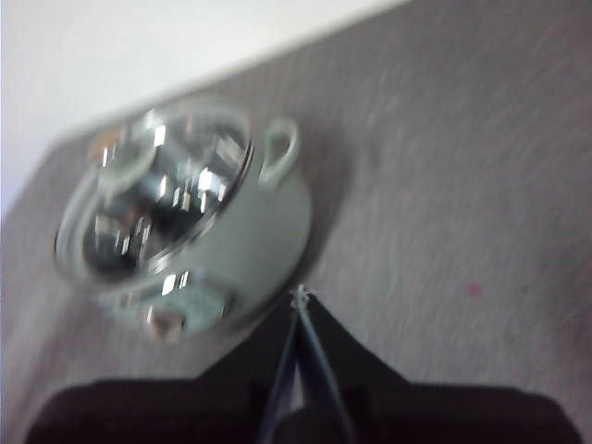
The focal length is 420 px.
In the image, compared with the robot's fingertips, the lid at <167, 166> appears higher.
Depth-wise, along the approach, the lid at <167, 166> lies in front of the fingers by 14 in.
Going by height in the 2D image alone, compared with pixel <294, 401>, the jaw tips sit higher.
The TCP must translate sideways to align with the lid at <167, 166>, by 6 in to the left.
